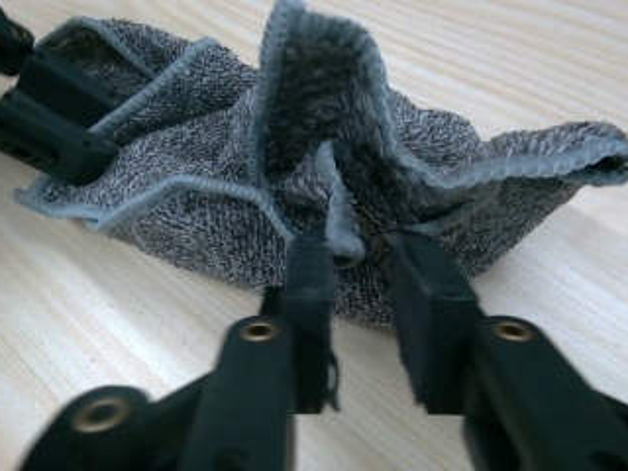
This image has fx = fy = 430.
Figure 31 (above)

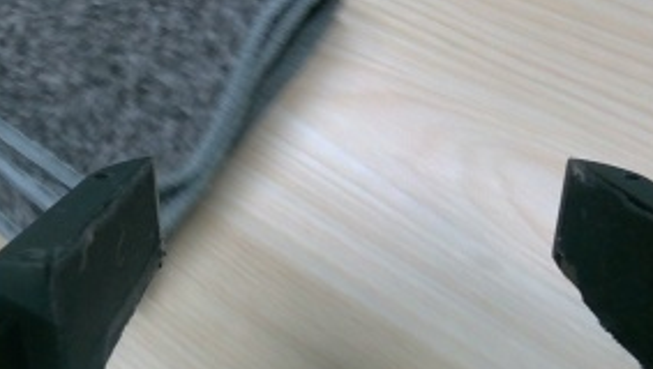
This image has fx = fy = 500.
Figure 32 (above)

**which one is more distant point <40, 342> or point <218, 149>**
Point <218, 149>.

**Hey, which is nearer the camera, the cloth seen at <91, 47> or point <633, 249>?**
Point <633, 249>.

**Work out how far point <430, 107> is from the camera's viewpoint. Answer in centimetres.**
19.0 cm.

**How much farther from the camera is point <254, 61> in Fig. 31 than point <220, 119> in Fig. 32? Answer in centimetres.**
6.2 cm.

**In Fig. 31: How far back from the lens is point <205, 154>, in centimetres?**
17.7 cm.

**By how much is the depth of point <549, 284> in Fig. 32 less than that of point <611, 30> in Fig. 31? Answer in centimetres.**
4.5 cm.

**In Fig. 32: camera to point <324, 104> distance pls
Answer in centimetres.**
18.9 cm.

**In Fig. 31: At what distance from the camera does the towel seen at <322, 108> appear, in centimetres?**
13.4 cm.

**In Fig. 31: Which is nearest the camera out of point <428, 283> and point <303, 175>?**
Point <428, 283>.

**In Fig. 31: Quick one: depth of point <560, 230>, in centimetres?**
16.4 cm.

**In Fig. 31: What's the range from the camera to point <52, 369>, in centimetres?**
16.2 cm.

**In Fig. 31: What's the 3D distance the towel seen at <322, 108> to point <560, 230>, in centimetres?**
10.6 cm.

